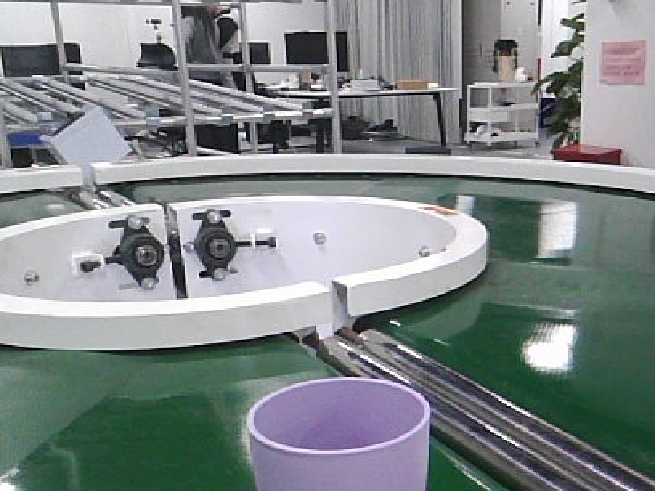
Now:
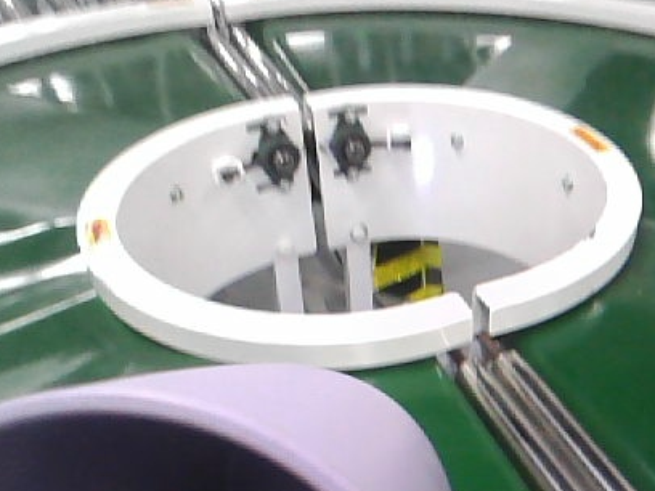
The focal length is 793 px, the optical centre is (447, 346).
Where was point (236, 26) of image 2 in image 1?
[106, 188]
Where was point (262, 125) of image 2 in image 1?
[124, 221]
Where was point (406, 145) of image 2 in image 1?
[271, 245]
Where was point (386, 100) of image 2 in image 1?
[247, 203]
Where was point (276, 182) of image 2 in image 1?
[139, 280]
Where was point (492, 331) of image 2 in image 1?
[351, 315]
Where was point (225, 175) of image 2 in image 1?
[85, 266]
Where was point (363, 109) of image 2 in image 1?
[226, 212]
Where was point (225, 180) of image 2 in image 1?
[85, 271]
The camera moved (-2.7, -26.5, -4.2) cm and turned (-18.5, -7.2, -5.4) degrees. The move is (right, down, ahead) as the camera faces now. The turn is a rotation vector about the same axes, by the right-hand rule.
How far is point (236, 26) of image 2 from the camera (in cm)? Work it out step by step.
Match in image 1: (106, 188)
Lens distortion: small
Corrected for the turn = (106, 188) rotated by (18.5, 7.2, 5.4) degrees = (213, -124)
Parallax in y = -124 - 26 = -150 px
Pixels from centre = -124 - 346 = -470 px
Depth = (focal length · move down - pixels from centre · move ahead) / parallax = (793 · (-26.5) - (-470) · (-4.2)) / (-150) = (-21014.5 - 1974) / (-150) = -22988.5 / (-150) = 153.3 cm
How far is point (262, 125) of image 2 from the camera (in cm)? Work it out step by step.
Match in image 1: (124, 221)
Lens distortion: small
Corrected for the turn = (124, 221) rotated by (18.5, 7.2, 5.4) degrees = (232, -83)
Parallax in y = -83 - 125 = -208 px
Pixels from centre = -83 - 346 = -429 px
Depth = (focal length · move down - pixels from centre · move ahead) / parallax = (793 · (-26.5) - (-429) · (-4.2)) / (-208) = (-21014.5 - 1801.8) / (-208) = -22816.3 / (-208) = 109.7 cm
